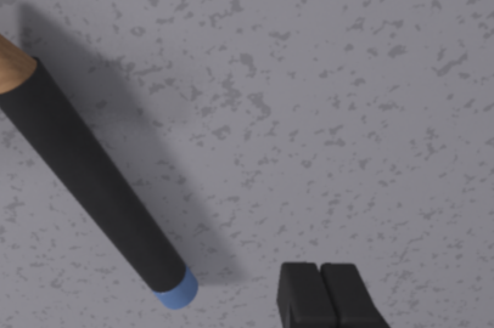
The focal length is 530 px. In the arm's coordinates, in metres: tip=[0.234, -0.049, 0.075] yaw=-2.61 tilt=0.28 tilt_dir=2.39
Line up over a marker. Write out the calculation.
Marker: at (79, 160)
Where the gripper would land: (253, 83)
Error right in the picture ≈ -0.056 m
Error up in the picture ≈ -0.017 m
Picture right, in the arm's axes = (cos(yaw), sin(yaw)) = (cos(-2.61), sin(-2.61)) = (-0.862, -0.507)
Picture up, in the arm's axes = (-sin(yaw), cos(yaw)) = (0.507, -0.862)
Move = error right · picture right + error up · picture up = -0.056 · (-0.862, -0.507) + (-0.017) · (0.507, -0.862) = (0.040, 0.043) m
Target = tip + move = (0.234, -0.049) + (0.040, 0.043) = (0.274, -0.006) m
Distance to move = √(0.040² + 0.043²) = 0.059 m
Lined up before the move (within 0.02 m)? 0.059 ≥ 0.02, so no
